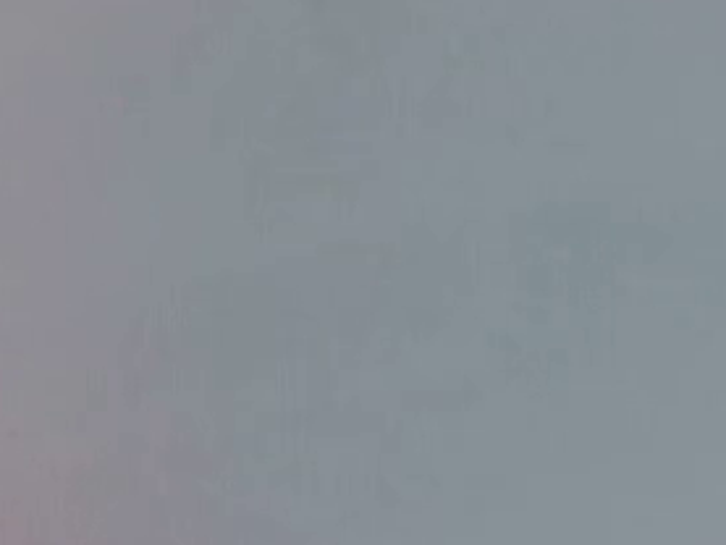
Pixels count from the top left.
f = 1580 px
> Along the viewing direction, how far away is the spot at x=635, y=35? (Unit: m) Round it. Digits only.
0.56
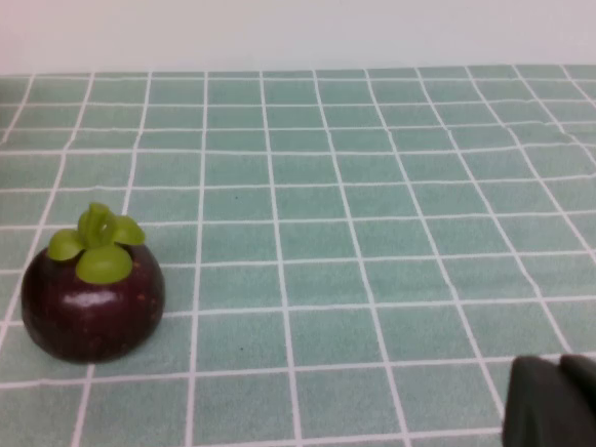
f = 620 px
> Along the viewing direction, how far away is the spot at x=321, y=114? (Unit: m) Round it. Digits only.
0.52
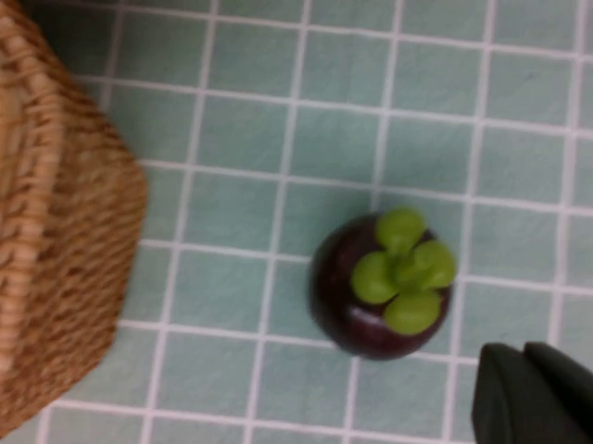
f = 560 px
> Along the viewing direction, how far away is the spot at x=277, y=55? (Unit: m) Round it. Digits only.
0.30
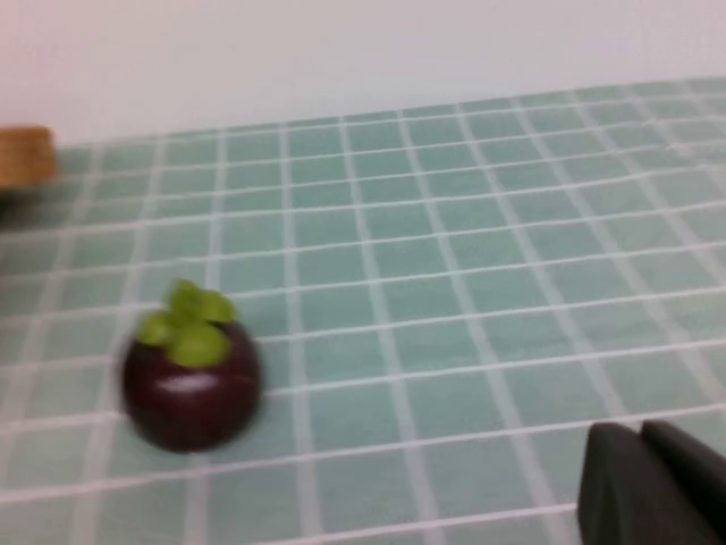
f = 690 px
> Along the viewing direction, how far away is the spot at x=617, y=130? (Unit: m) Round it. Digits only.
0.54
